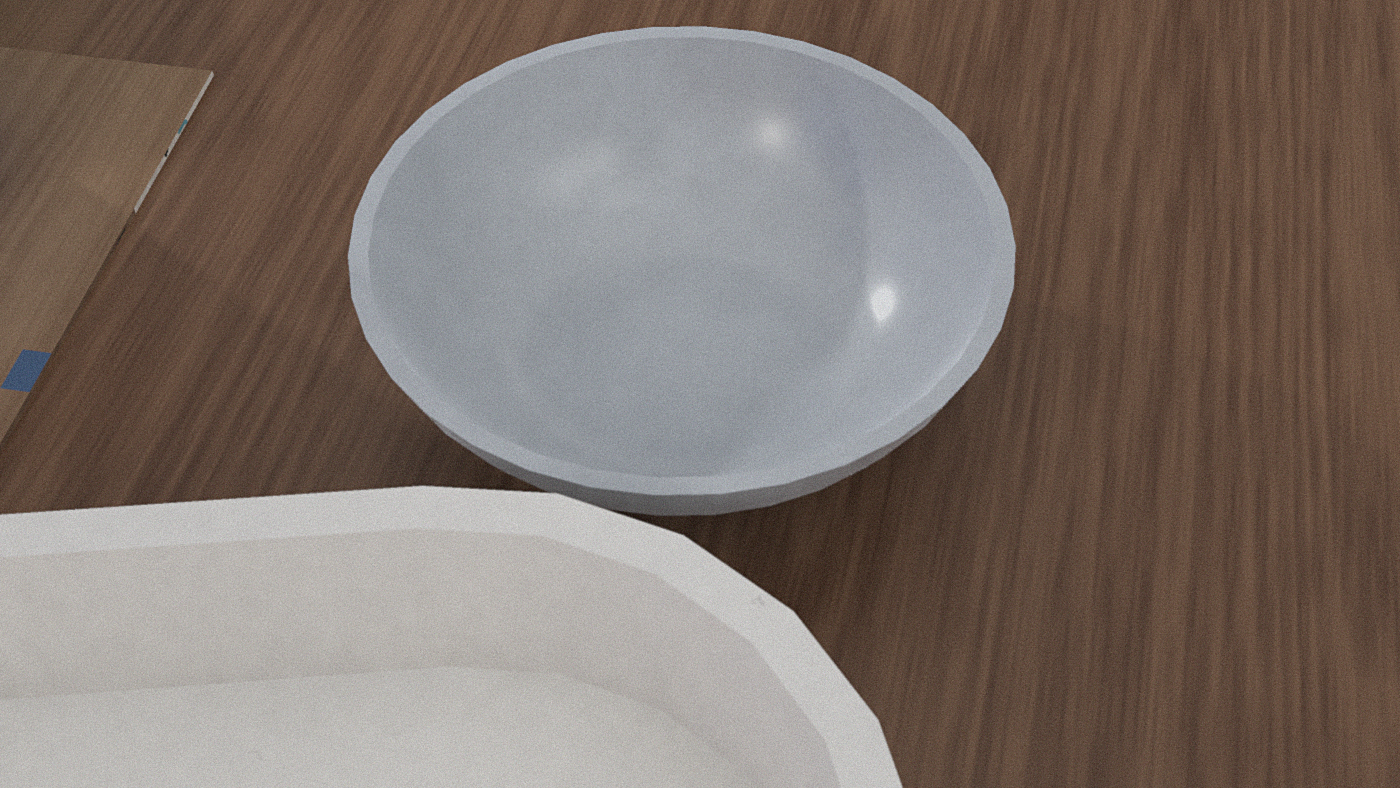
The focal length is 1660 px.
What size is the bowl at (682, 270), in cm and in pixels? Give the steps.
Real span ≈ 10.0 cm
Edges: (350, 277), (1014, 264)
Apparent span = √((1014 - 350)² + (277 - 264)²) = 664 px
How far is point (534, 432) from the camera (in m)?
0.260
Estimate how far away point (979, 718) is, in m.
0.235
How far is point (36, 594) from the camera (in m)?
0.214
